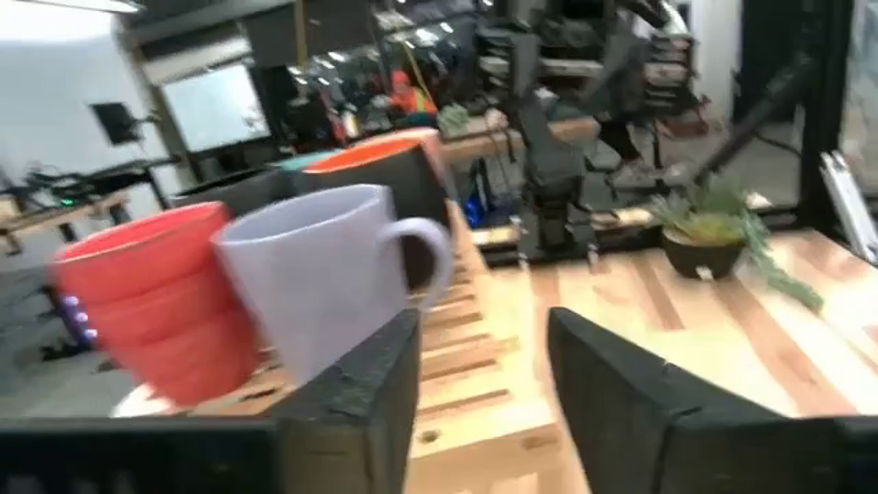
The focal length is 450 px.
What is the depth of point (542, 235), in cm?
74.2
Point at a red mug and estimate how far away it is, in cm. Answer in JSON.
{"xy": [163, 297], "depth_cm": 22.6}
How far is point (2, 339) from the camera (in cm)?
289.8
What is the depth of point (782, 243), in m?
0.645
